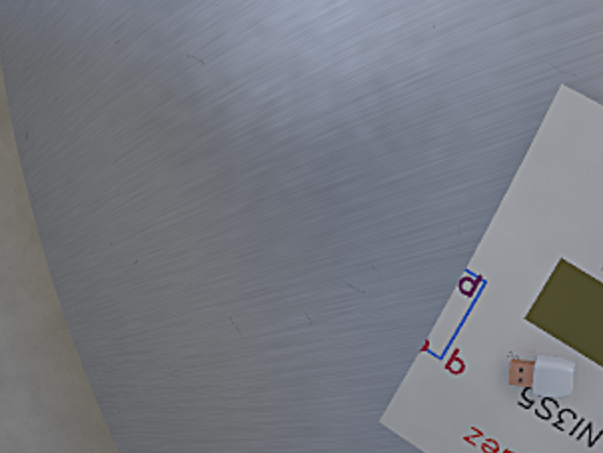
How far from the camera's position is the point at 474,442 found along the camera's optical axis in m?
0.262

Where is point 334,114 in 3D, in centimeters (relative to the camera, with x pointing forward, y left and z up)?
(29.8, -1.7, 6.1)

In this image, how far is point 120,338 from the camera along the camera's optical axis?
450 mm

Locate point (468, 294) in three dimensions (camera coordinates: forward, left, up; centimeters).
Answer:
(25.0, -7.8, -3.2)

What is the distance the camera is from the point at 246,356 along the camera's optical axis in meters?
0.369

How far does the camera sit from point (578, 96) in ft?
0.676

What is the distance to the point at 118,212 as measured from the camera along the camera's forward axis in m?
0.418

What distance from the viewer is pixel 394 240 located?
0.955 feet

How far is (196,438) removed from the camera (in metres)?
0.421

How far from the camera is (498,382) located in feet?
0.817

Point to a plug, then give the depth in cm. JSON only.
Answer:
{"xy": [544, 376], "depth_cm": 22.5}
